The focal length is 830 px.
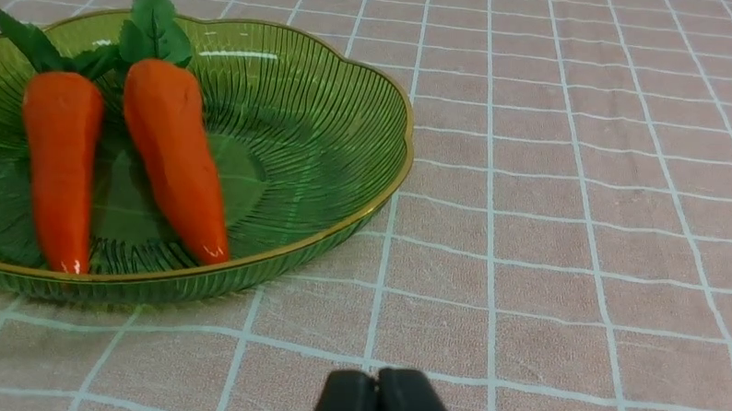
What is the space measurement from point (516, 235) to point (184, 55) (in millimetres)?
208

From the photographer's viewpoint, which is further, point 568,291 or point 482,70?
point 482,70

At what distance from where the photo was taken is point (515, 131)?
1.601 feet

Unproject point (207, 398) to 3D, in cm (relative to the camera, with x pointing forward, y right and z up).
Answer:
(30.5, -5.8, -7.1)

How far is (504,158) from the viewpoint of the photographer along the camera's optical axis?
46.2cm

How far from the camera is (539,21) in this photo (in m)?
0.625

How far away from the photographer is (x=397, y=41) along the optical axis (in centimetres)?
57.9

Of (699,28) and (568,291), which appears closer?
(568,291)

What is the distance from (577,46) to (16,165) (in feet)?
1.249

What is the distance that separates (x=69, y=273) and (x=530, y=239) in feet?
0.696

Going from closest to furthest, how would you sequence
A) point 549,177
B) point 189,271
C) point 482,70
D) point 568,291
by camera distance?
point 189,271
point 568,291
point 549,177
point 482,70

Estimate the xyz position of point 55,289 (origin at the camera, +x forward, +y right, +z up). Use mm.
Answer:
(316, -118, -32)

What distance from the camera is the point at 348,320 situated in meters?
0.345

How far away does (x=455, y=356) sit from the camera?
0.334m

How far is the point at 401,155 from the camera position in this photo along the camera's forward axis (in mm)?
383

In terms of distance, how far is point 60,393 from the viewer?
0.990ft

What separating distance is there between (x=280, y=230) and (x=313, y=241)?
0.067 metres

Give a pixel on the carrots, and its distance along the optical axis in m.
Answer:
[175, 149], 0.387 m

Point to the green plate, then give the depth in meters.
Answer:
(312, 109), 0.460 meters
